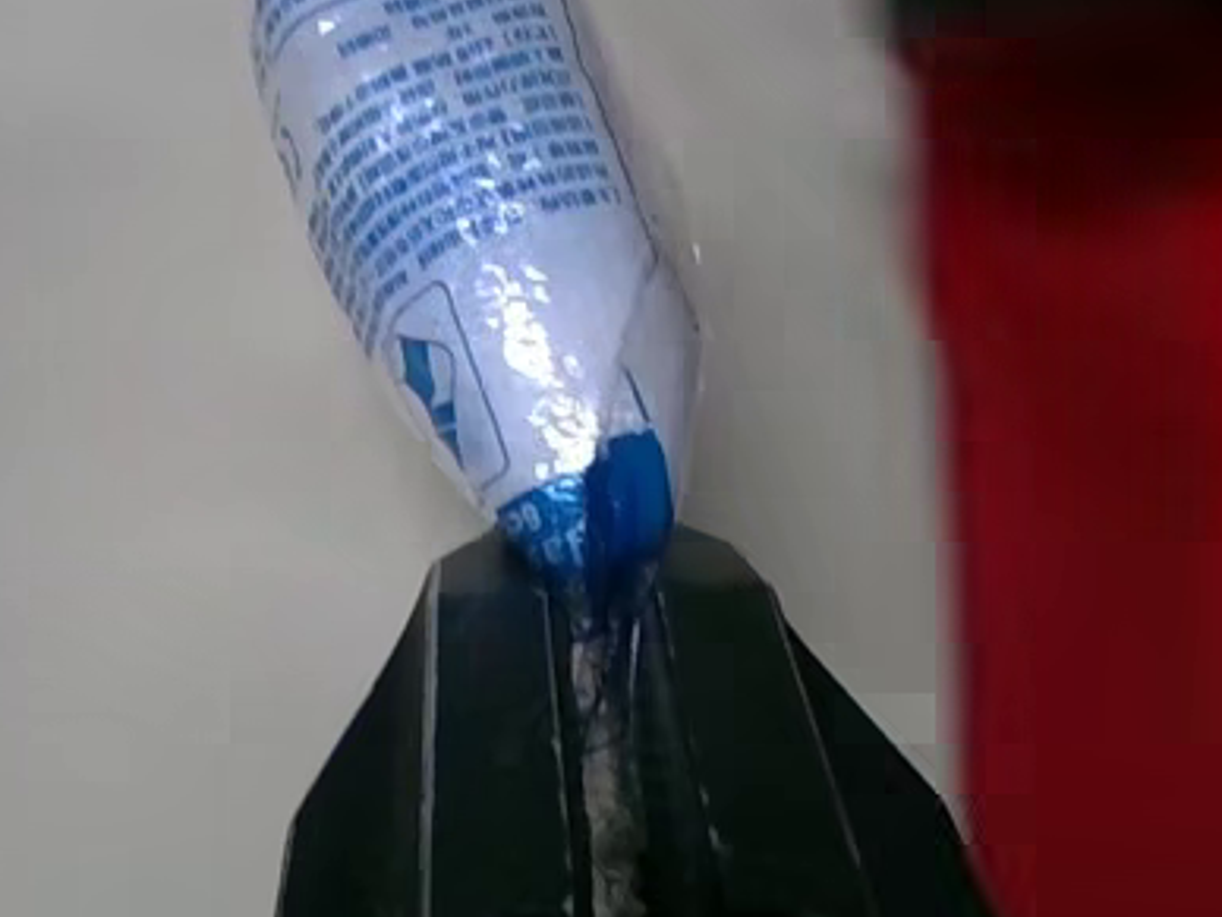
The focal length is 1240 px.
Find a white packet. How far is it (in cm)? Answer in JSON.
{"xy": [477, 206], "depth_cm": 9.9}
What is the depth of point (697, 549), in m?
0.090
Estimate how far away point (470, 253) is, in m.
0.097
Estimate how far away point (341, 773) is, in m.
0.068
